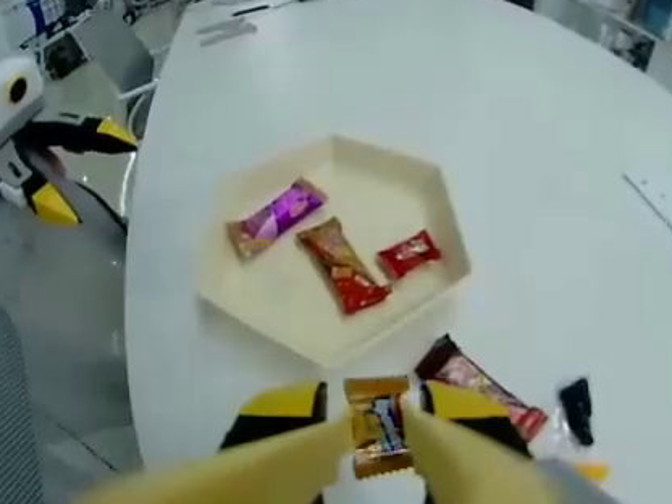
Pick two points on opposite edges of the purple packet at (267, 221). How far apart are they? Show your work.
Real size ≈ 8.8 cm
Endpoints: (233, 243), (320, 190)
Size in the image = √((320 − 233)² + (243 − 190)²) = 102 px
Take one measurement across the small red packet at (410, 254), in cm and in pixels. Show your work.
Real size ≈ 4.4 cm
Endpoints: (383, 269), (433, 243)
Size in the image = √((433 − 383)² + (269 − 243)²) = 56 px
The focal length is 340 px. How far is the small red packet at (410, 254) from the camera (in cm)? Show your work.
Depth = focal length × real size ÷ size in the image = 340 × 4.4 ÷ 56 = 26.7 cm
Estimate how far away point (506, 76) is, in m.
0.510
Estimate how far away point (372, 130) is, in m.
0.390
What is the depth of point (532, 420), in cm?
17.9
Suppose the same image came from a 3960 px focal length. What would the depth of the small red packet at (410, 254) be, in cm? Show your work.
Depth = focal length × real size ÷ size in the image = 3960 × 4.4 ÷ 56 = 311.1 cm
